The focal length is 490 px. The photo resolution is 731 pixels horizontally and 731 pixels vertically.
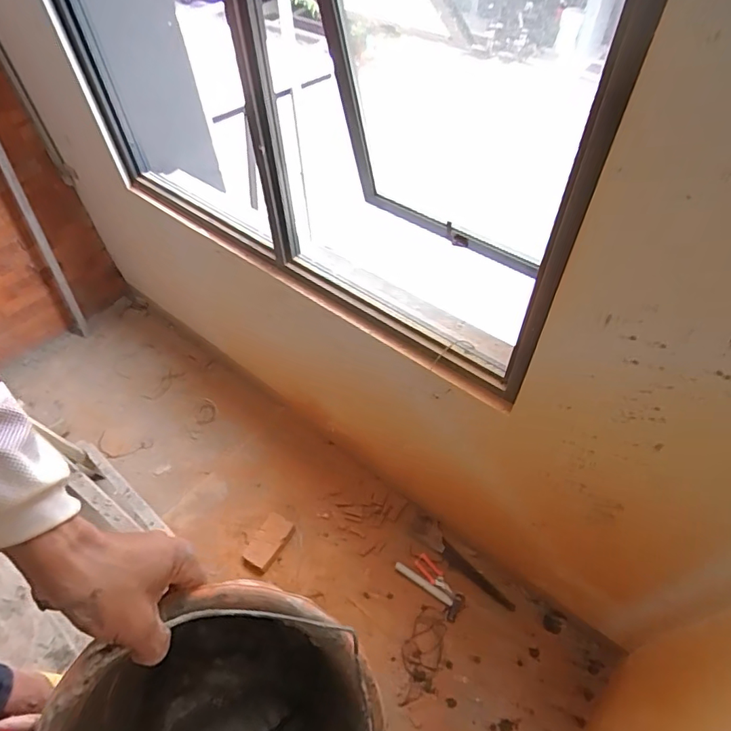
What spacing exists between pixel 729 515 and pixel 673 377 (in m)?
0.33

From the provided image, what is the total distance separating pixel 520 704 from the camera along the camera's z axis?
148.9cm

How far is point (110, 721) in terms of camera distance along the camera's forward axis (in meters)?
0.41

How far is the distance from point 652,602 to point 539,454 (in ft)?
1.51

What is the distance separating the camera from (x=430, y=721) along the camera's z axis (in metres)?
1.47

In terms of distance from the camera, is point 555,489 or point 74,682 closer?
point 74,682

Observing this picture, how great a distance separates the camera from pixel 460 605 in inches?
65.95

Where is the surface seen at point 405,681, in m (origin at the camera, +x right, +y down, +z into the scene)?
(0.126, 0.986, 1.532)

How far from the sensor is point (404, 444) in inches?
71.05

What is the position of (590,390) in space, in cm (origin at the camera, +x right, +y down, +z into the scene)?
(43.2, 4.8, 94.2)

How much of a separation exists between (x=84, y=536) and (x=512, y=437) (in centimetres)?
104.8

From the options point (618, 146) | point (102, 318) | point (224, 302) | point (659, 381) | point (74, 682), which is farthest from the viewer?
point (102, 318)

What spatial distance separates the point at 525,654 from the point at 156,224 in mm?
1997

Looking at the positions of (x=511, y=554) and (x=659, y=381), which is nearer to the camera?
(x=659, y=381)

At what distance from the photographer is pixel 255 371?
2.21m

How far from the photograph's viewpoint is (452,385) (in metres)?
1.23

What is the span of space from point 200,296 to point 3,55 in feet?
3.35

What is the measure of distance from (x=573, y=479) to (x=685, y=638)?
18.81 inches

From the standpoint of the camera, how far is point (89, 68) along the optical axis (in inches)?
58.50

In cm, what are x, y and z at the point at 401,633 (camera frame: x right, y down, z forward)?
(11.7, 88.3, 161.6)

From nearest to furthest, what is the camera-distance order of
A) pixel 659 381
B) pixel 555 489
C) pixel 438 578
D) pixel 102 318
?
pixel 659 381 → pixel 555 489 → pixel 438 578 → pixel 102 318

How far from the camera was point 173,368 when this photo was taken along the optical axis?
7.602 feet
